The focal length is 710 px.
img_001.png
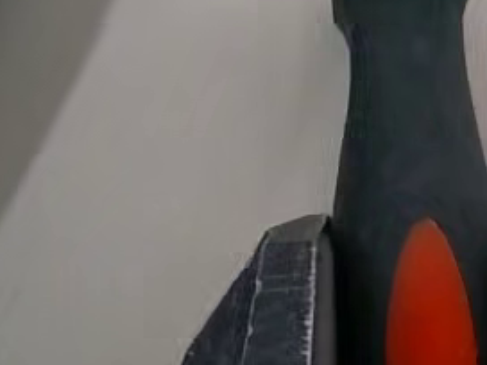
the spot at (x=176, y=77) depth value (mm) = 109
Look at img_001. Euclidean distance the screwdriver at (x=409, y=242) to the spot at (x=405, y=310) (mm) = 9
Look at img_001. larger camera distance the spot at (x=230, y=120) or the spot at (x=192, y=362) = spot at (x=230, y=120)
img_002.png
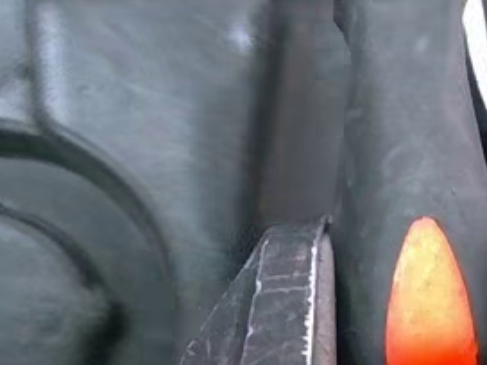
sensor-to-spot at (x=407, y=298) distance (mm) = 75
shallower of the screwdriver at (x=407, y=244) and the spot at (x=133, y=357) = screwdriver at (x=407, y=244)
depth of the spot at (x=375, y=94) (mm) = 85
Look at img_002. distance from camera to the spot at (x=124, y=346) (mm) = 102
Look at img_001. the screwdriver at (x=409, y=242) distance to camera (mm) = 85
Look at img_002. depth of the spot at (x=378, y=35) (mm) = 87
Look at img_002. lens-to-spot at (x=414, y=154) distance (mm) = 81
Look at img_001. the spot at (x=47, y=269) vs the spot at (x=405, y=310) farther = spot at (x=47, y=269)
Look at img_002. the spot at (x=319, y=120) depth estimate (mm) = 114
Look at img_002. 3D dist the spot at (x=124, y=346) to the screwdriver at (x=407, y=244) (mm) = 46
